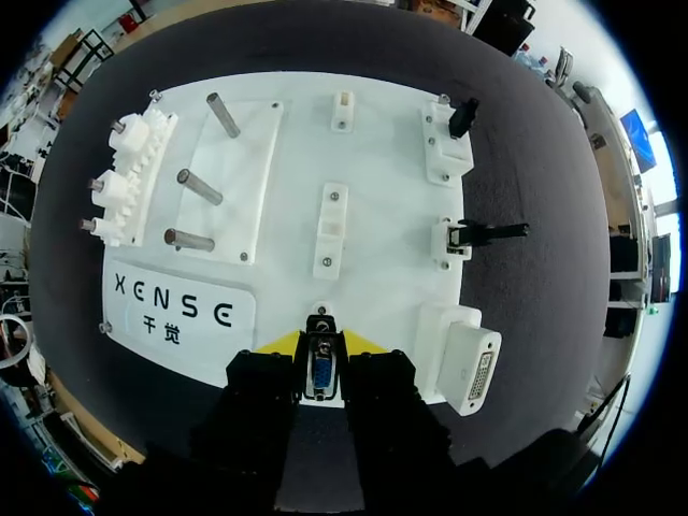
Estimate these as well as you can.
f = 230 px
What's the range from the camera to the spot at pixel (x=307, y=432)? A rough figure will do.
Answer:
13 centimetres
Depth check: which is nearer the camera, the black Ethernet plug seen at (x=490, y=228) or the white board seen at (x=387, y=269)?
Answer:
the black Ethernet plug
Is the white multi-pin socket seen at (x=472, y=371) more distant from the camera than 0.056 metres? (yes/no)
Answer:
yes
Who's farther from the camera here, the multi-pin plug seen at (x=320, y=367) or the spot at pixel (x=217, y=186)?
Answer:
the spot at pixel (x=217, y=186)
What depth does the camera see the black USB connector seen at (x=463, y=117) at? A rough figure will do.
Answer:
11 centimetres
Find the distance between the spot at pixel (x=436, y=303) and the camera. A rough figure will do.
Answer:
14 centimetres
